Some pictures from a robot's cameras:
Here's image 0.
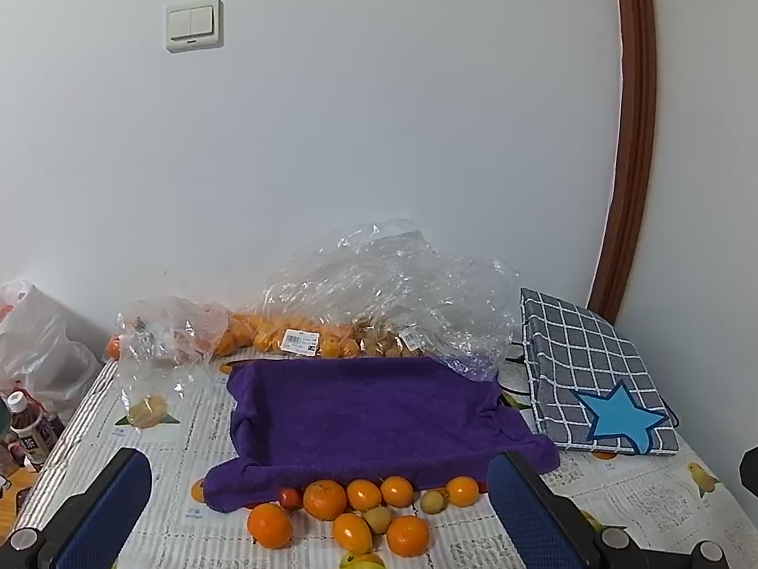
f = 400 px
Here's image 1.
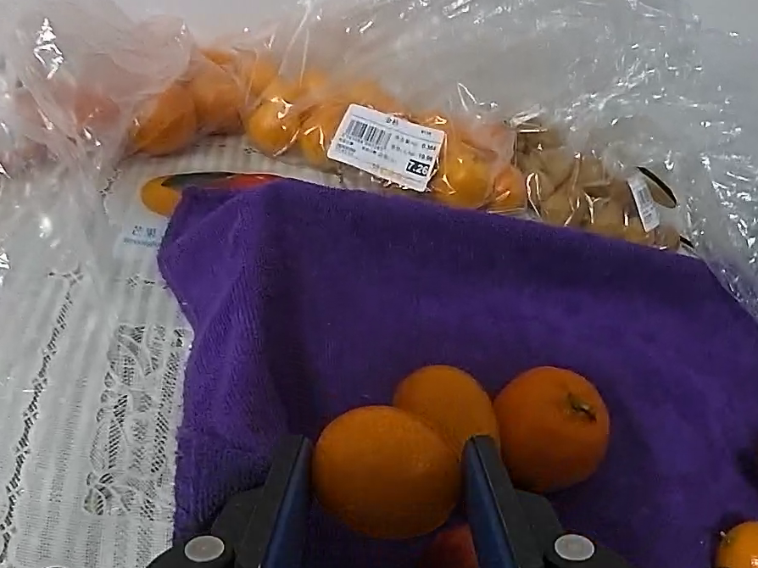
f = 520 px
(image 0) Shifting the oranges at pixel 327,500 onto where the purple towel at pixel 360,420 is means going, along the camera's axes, 4.3 centimeters to the right, 5.0 centimeters up and 14.0 centimeters forward.
